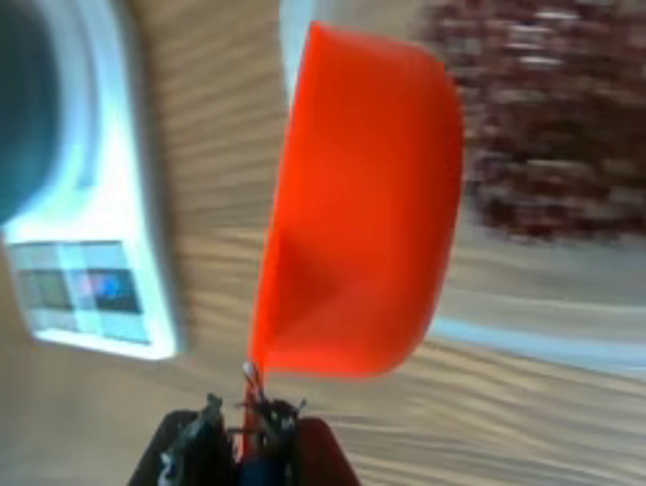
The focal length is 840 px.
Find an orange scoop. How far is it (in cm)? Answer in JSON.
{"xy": [368, 192], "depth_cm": 12.6}
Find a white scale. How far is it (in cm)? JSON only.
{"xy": [81, 236], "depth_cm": 44.3}
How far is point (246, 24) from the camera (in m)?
0.355
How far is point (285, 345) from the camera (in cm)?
12.8
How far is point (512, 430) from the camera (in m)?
0.274
